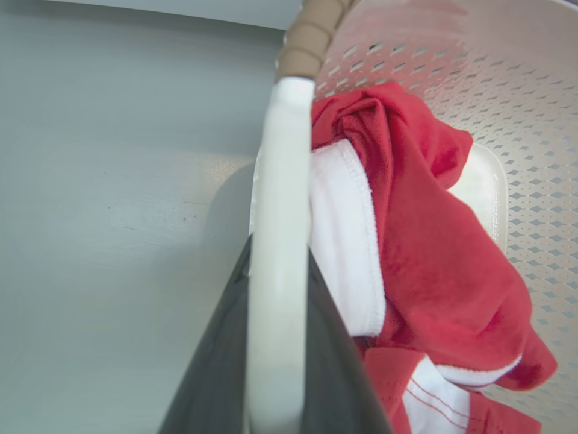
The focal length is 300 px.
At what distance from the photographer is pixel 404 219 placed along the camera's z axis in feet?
0.442

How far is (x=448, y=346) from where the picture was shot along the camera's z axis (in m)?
0.129

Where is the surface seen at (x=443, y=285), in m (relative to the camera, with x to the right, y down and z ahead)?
(0.068, 0.030, 0.130)

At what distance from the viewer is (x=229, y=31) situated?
223mm

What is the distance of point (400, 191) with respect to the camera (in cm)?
13.4

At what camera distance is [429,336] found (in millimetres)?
128

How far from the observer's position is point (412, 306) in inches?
5.15

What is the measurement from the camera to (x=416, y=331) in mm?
128

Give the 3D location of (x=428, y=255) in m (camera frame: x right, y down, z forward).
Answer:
(0.062, 0.017, 0.132)

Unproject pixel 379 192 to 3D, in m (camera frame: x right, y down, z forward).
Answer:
(0.040, -0.011, 0.132)

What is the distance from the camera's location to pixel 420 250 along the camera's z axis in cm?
13.3

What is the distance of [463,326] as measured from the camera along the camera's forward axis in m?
0.131
